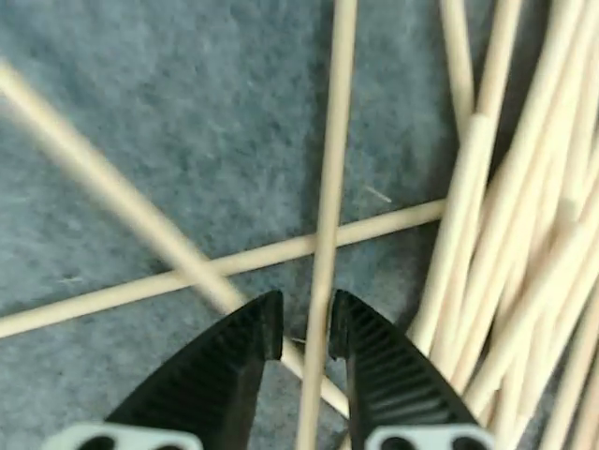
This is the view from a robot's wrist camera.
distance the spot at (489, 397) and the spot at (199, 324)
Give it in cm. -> ~8.9 cm
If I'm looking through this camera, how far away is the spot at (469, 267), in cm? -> ~11.8 cm
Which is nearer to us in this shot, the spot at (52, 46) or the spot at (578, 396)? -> the spot at (52, 46)
